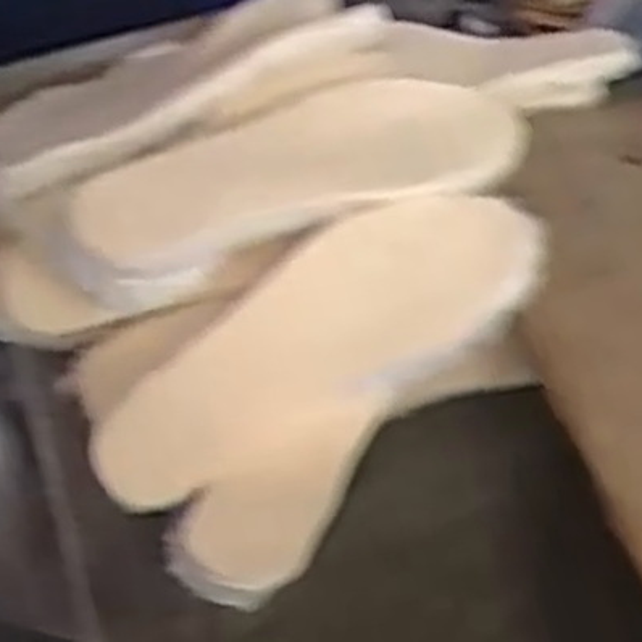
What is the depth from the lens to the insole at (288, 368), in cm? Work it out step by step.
Edges: (120, 504), (508, 203)
True size parallel to the image plane ≈ 28.6 cm
Apparent size = √((508 - 120)² + (504 - 203)²) = 491 px
Focal length ≈ 1180 px
Depth = focal length × true size / apparent size = 1180 × 28.6 / 491 = 68.7 cm
